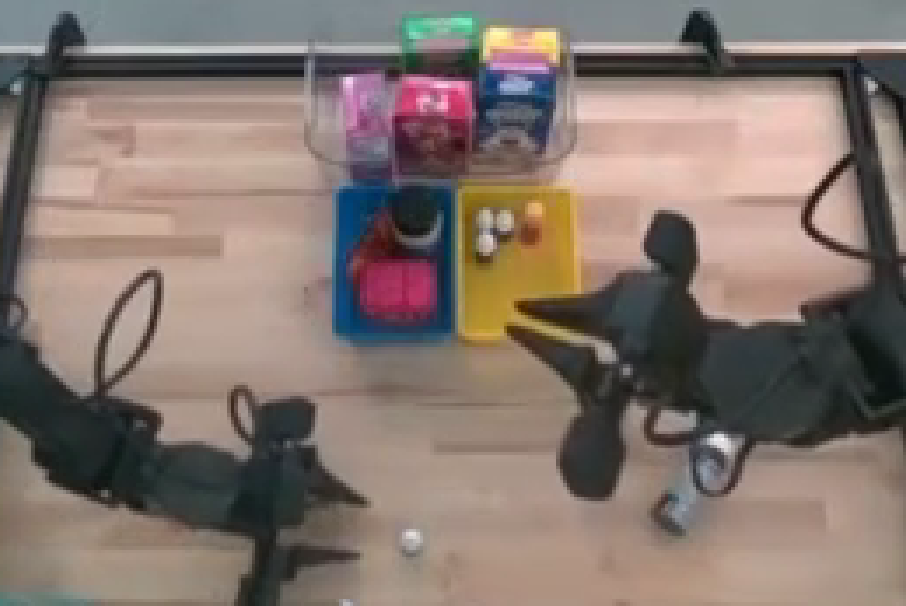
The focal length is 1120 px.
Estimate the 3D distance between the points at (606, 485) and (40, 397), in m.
0.386
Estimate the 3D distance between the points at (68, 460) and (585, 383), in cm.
40.7
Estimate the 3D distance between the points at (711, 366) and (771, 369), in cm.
8.4
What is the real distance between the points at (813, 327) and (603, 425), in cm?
13.4
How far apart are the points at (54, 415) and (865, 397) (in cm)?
53.8
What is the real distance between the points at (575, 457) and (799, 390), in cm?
14.2
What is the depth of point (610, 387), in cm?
69.4
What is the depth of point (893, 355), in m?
0.636
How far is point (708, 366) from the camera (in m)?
0.672
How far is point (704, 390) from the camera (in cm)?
66.5
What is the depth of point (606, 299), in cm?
71.4
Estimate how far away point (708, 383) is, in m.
0.666
